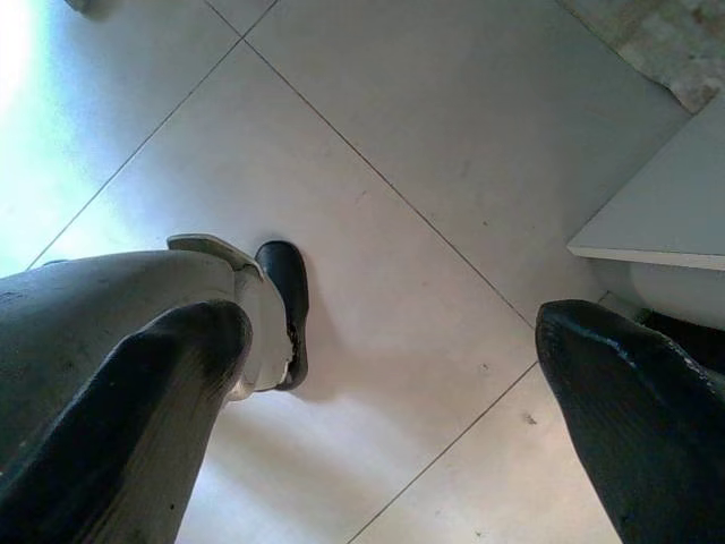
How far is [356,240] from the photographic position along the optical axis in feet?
1.992

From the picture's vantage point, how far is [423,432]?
0.634 metres

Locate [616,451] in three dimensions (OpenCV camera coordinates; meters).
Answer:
(0.042, 0.030, 0.075)

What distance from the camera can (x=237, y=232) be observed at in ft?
1.989

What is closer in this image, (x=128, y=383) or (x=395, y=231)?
(x=128, y=383)

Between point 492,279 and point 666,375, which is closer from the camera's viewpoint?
point 666,375

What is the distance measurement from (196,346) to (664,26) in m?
0.718

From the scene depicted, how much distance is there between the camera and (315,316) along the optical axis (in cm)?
61.8

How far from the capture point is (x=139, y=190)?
602 mm

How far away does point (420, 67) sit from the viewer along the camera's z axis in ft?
1.913

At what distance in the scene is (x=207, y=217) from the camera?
1.982ft

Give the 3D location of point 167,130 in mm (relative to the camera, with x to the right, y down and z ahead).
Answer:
(-253, -180, 593)

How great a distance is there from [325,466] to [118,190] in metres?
0.466

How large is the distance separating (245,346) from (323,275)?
508mm

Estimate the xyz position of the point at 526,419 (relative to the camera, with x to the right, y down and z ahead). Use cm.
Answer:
(22.8, 20.9, 63.5)

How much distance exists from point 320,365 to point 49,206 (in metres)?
0.418

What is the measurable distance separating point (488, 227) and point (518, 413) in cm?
26.1

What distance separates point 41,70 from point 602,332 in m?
0.731

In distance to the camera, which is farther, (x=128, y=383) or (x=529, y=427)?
(x=529, y=427)

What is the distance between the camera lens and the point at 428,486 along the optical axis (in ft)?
2.103

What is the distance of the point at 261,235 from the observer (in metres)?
0.607
